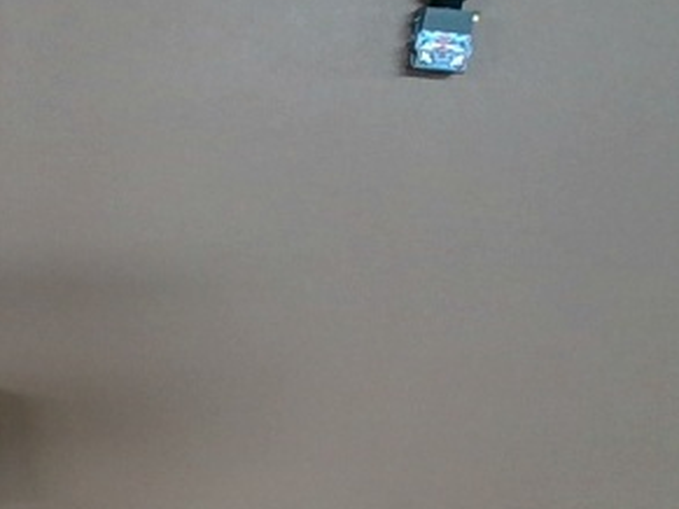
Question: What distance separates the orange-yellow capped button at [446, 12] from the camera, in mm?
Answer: 599 millimetres.

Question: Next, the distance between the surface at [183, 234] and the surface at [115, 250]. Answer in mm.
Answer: 49 millimetres.

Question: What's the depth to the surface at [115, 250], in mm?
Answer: 618 millimetres.

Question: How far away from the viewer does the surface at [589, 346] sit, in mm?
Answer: 677 millimetres.

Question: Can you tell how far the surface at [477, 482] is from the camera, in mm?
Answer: 681 millimetres.

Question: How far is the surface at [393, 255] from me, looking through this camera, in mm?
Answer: 647 millimetres.

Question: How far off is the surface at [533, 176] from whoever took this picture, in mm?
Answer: 653 millimetres.

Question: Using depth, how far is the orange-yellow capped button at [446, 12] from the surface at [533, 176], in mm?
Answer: 131 millimetres.

